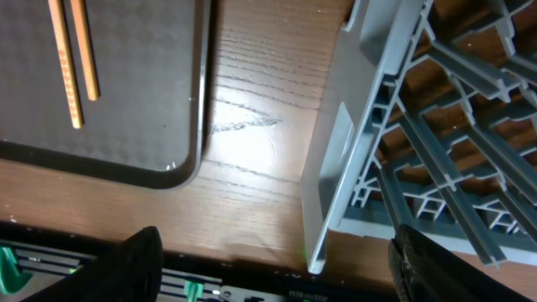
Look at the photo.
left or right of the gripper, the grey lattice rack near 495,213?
right
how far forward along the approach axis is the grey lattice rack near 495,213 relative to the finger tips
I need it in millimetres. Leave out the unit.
142
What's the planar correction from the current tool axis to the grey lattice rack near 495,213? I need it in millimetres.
196 right; 95 down
